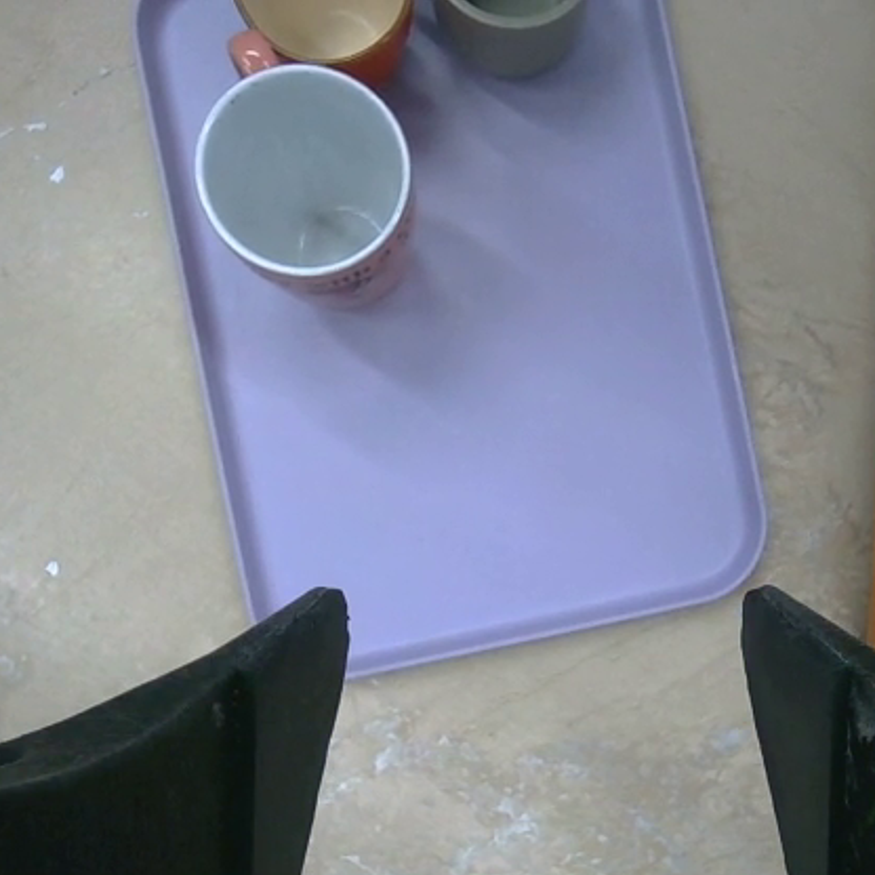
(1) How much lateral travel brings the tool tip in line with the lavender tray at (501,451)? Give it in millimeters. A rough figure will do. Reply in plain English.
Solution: Roughly 20 millimetres to the left for the lavender tray at (501,451).
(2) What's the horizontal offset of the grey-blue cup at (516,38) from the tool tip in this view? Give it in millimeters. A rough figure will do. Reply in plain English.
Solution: Approximately 12 millimetres to the left.
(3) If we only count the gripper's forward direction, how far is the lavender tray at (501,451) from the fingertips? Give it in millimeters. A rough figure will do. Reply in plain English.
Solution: 163 millimetres forward.
